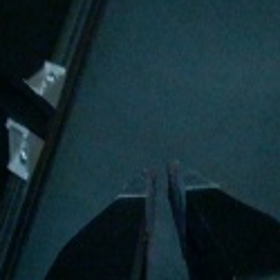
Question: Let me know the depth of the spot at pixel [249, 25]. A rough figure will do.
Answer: approximately 30 centimetres

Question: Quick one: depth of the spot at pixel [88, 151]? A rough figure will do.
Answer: approximately 31 centimetres

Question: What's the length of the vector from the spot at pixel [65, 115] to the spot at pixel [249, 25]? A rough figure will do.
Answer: approximately 17 centimetres

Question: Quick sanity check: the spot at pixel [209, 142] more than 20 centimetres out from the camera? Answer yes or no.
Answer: yes

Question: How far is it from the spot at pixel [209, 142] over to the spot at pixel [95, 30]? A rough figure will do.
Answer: approximately 13 centimetres

